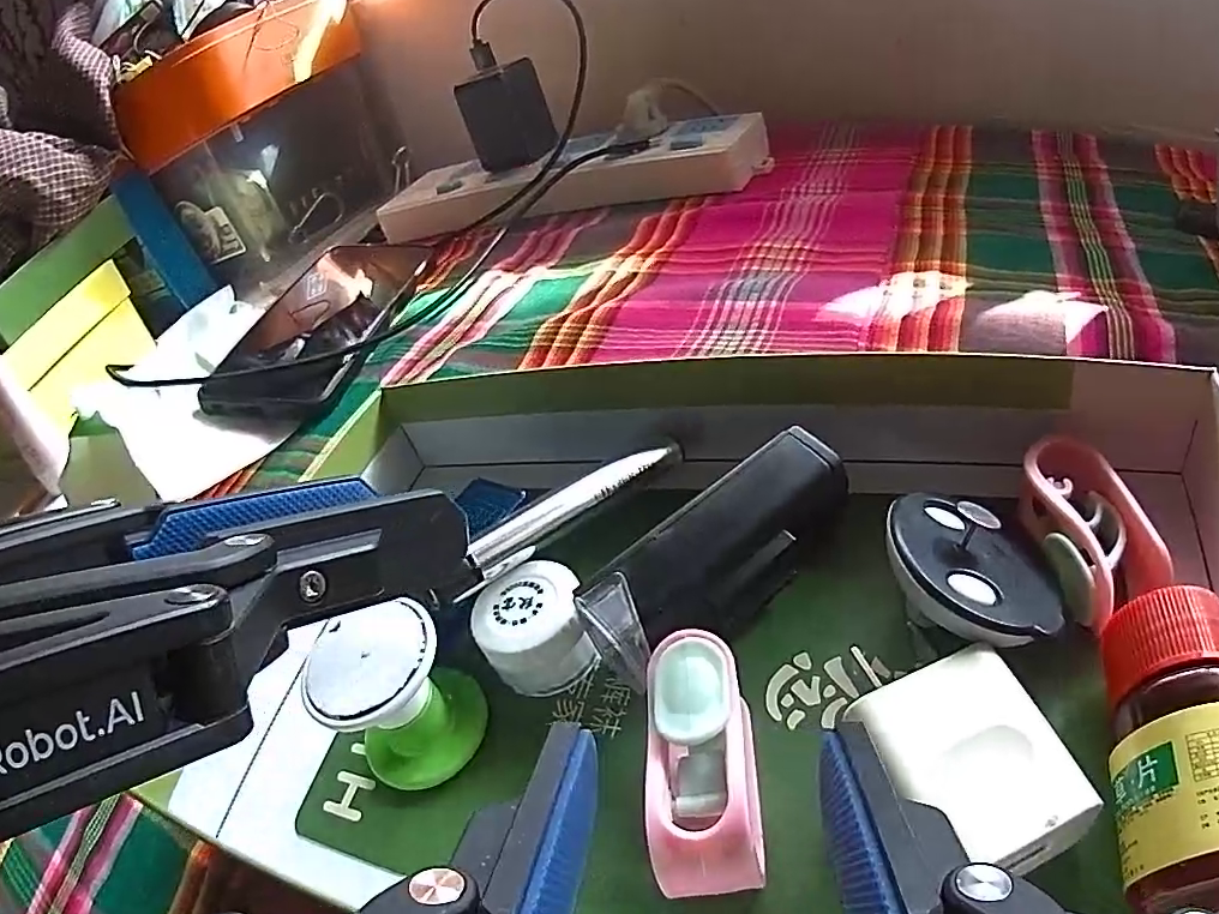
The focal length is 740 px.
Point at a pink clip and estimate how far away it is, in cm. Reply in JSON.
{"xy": [702, 855], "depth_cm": 11.6}
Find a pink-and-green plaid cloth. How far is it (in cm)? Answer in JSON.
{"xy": [901, 227], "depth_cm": 29.6}
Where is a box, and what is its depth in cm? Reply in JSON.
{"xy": [288, 801], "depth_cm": 16.0}
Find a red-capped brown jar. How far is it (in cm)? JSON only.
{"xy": [1195, 780], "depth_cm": 9.3}
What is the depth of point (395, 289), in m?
0.349
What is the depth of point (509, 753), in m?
0.159
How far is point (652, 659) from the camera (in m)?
0.145
